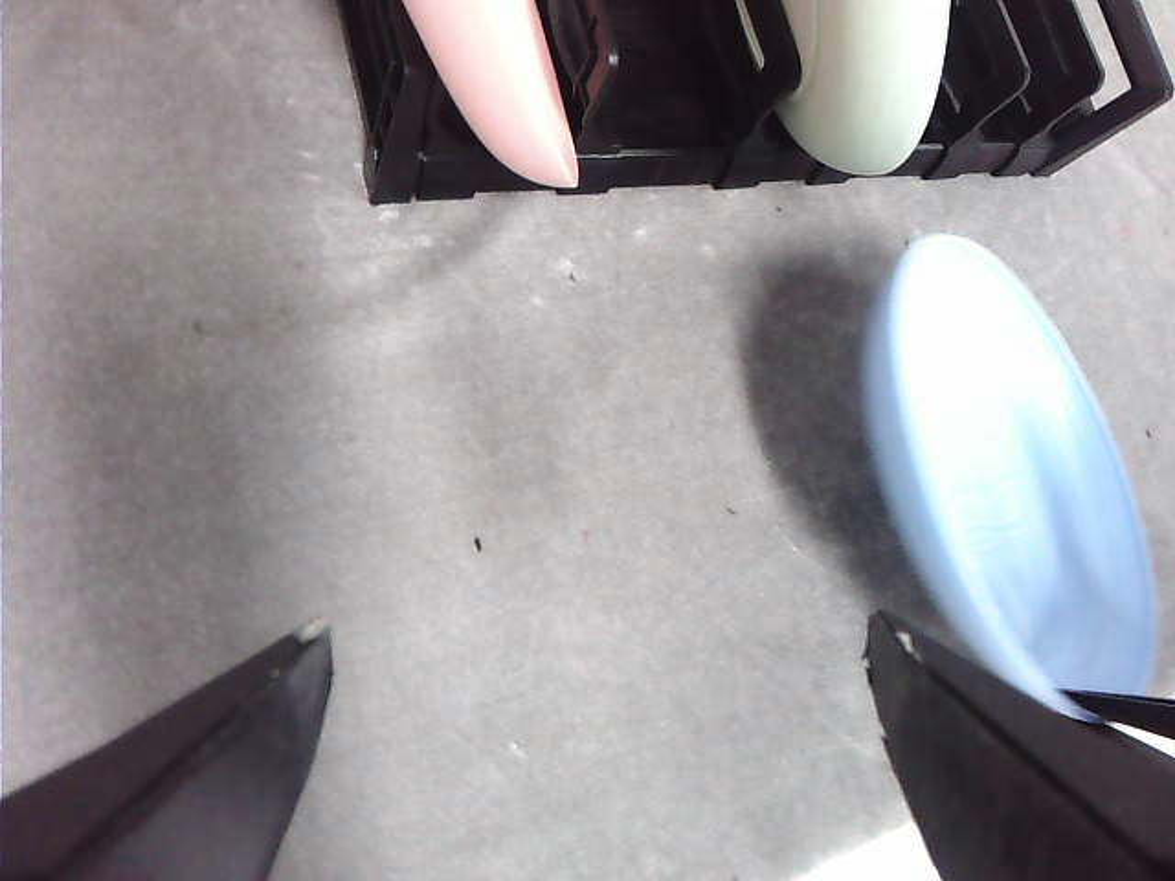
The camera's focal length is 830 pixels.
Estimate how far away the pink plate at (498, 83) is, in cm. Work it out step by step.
Real span ≈ 3.2 cm
Edge pixels: (457, 109), (552, 61)
Span in pixels = √((552 − 457)² + (109 − 61)²) = 106 px
Depth = focal length × real span ÷ span in pixels = 830 × 3.2 ÷ 106 = 25.1 cm
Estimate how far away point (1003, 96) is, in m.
0.398
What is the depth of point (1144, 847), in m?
0.069
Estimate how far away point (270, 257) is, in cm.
31.0
